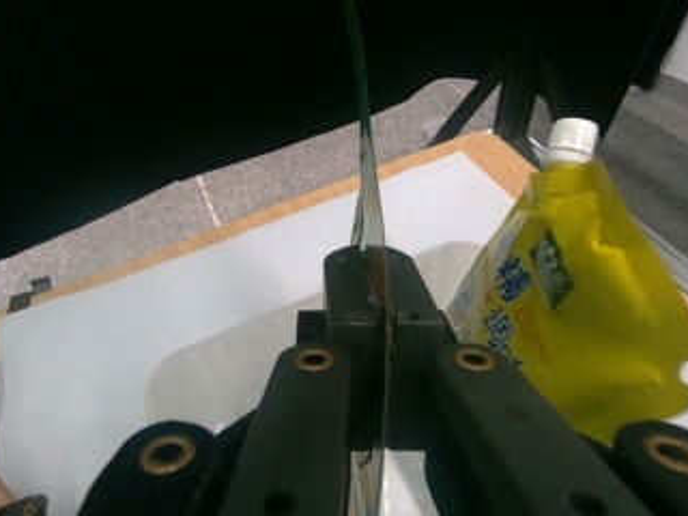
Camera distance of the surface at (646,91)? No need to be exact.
164 cm
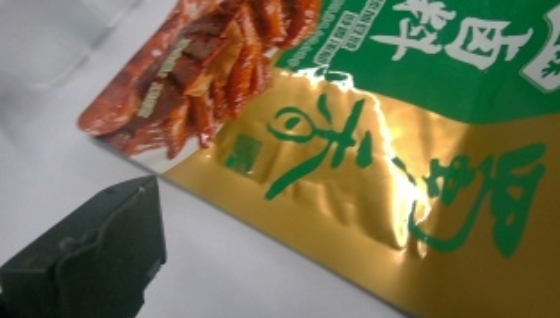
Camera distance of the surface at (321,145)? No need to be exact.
13 cm
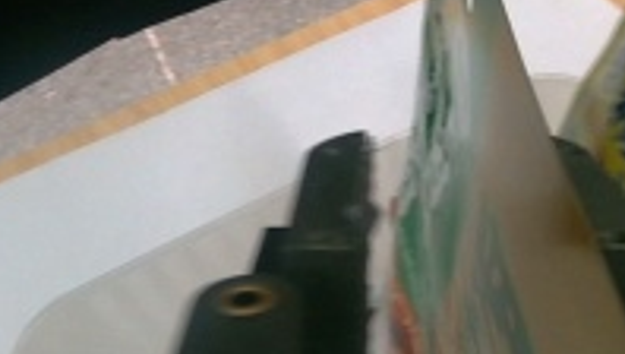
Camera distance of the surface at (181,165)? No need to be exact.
41 cm
